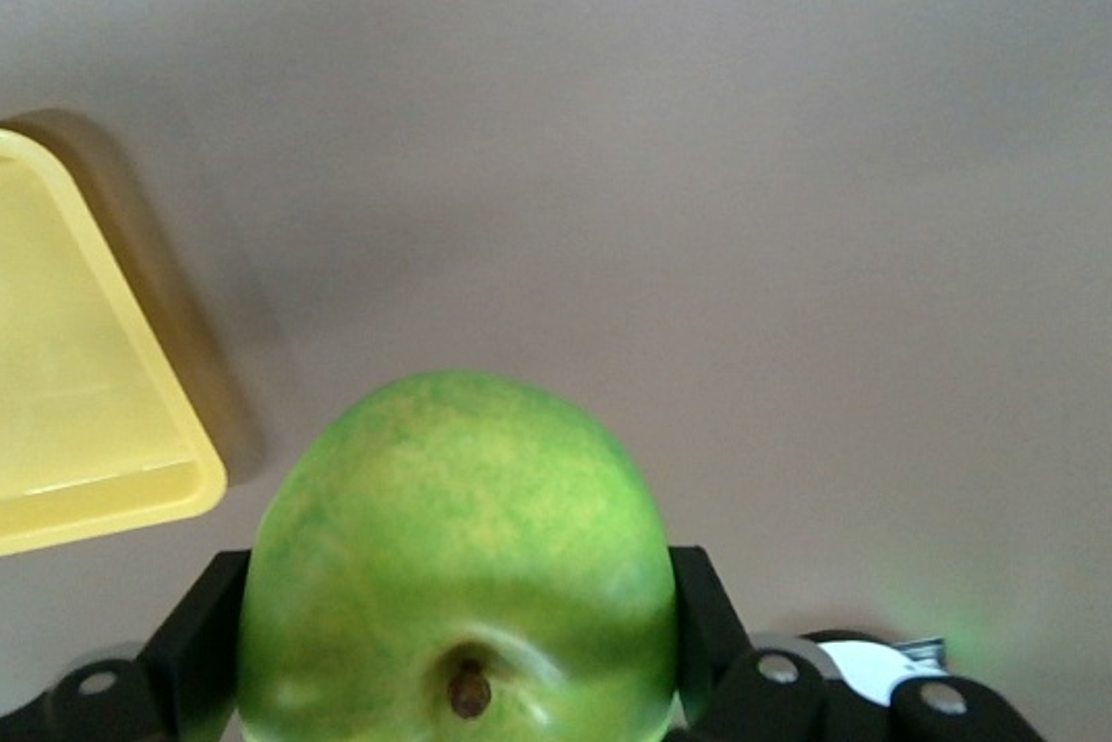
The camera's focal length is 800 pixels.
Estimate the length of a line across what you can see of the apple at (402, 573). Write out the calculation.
True size ~ 7.2 cm
Opposite edges: (249, 573), (671, 573)
Size in pixels = 671 - 249 = 422 px
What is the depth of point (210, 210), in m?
0.444
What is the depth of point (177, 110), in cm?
41.7
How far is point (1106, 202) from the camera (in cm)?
45.2
